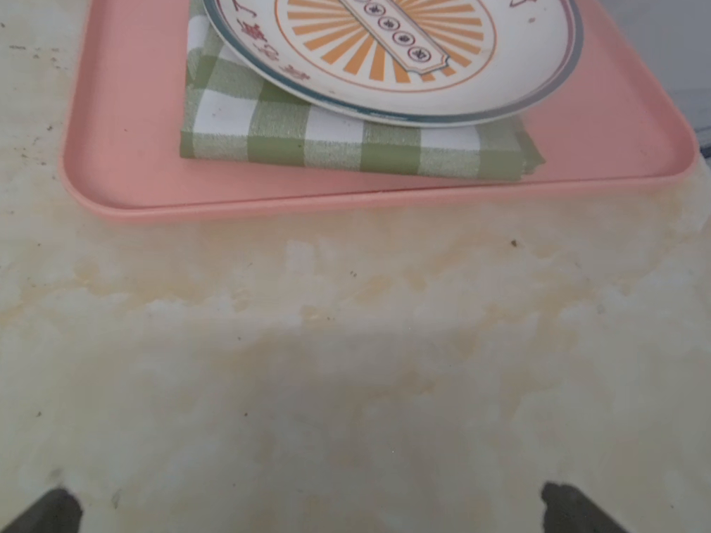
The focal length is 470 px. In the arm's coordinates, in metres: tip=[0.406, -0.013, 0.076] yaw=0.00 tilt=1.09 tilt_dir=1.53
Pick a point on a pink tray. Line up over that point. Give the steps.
Pink tray: at (612, 134)
Where the gripper would land: (301, 530)
Error right in the picture ≈ 0.160 m
Error up in the picture ≈ 0.168 m
Picture right, in the arm's axes = (cos(yaw), sin(yaw)) = (cos(0.00), sin(0.00)) = (1.000, 0.000)
Picture up, in the arm's axes = (-sin(yaw), cos(yaw)) = (0.000, 1.000)
Move = error right × picture right + error up × picture up = 0.160 × (1.000, 0.000) + 0.168 × (0.000, 1.000) = (0.160, 0.168) m
Target = tip + move = (0.406, -0.013) + (0.160, 0.168) = (0.566, 0.155) m
Distance to move = √(0.160² + 0.168²) = 0.232 m
Lined up before moving (within 0.02 m)? 0.232 ≥ 0.02, so no
